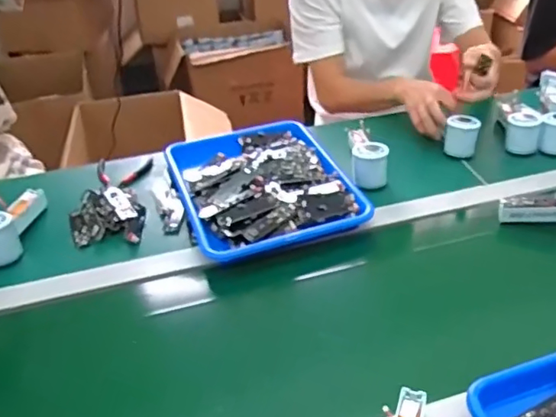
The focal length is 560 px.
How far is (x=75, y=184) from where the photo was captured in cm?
95.0

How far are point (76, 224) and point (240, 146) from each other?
0.989ft

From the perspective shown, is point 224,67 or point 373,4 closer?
point 373,4

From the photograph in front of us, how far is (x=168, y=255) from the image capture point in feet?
2.64

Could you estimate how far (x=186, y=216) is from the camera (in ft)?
2.79

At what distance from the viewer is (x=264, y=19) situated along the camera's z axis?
2755 millimetres

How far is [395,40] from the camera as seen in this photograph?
1252 mm

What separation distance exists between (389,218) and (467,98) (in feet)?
1.12

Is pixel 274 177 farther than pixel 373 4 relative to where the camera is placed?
No

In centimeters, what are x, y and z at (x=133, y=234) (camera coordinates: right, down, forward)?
(-20.7, 3.8, 83.5)

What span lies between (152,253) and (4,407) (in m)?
0.71

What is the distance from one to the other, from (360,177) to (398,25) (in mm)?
512

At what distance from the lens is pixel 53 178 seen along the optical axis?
964 mm

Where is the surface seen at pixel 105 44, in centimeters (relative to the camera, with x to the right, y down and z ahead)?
(-78.6, -75.4, 274.7)

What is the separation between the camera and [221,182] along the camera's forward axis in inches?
34.26

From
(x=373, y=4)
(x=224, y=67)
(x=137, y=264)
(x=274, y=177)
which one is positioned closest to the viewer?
(x=137, y=264)

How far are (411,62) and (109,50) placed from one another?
188.7 cm

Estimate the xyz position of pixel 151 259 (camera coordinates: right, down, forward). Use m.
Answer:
(-0.173, 0.071, 0.794)

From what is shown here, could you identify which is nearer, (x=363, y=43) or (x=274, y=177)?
(x=274, y=177)

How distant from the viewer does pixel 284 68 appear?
2.54 metres

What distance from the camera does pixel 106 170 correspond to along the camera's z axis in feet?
3.29

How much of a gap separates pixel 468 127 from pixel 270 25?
2004 millimetres

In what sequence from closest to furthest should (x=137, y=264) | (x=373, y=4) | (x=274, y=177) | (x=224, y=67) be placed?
(x=137, y=264) < (x=274, y=177) < (x=373, y=4) < (x=224, y=67)
